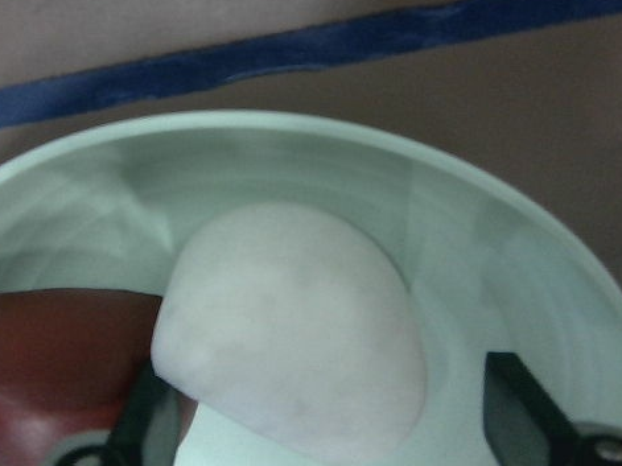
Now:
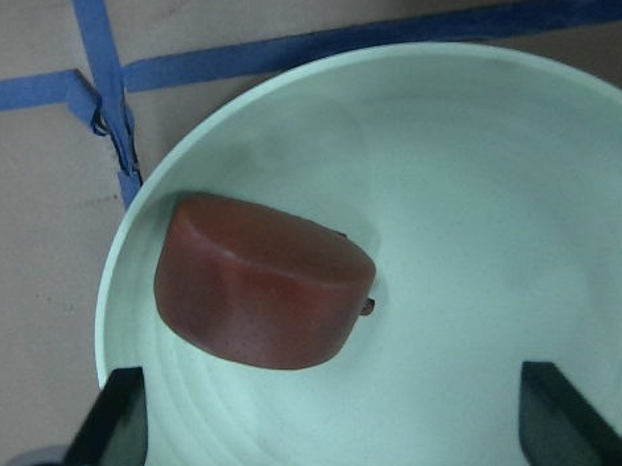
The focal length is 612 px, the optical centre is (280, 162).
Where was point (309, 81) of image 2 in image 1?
[62, 158]
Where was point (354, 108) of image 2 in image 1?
[151, 169]
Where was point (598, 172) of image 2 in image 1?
[465, 233]
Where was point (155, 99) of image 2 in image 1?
out of view
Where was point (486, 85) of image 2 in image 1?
[305, 143]
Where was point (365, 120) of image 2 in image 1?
[170, 180]
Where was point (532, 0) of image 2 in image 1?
[374, 16]
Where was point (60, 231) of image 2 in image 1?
out of view
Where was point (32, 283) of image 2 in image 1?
out of view
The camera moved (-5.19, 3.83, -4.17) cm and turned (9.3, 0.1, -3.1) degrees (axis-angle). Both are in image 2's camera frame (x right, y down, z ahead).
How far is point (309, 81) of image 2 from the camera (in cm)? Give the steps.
Same point in image 1: (62, 158)
Lens distortion: small
Without the rotation = (62, 158) rotated by (-9.3, -0.1, 3.1) degrees = (56, 246)
Disparity in x = 56 − 309 = -253 px
Pixels from centre = 56 − 280 = -224 px
Depth = (focal length × move right − pixels from centre × move ahead) ÷ disparity = (612 × (-5.19) − (-224) × (-4.17)) ÷ (-253) = (-3176.28 − 934.08) ÷ (-253) = -4110.36 ÷ (-253) = 16.2 cm
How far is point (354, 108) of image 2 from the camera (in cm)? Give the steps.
Same point in image 1: (151, 169)
Lens distortion: small
Without the rotation = (151, 169) rotated by (-9.3, -0.1, 3.1) degrees = (145, 262)
Disparity in x = 145 − 354 = -209 px
Pixels from centre = 145 − 280 = -135 px
Depth = (focal length × move right − pixels from centre × move ahead) ÷ disparity = (612 × (-5.19) − (-135) × (-4.17)) ÷ (-209) = (-3176.28 − 562.95) ÷ (-209) = -3739.23 ÷ (-209) = 17.9 cm
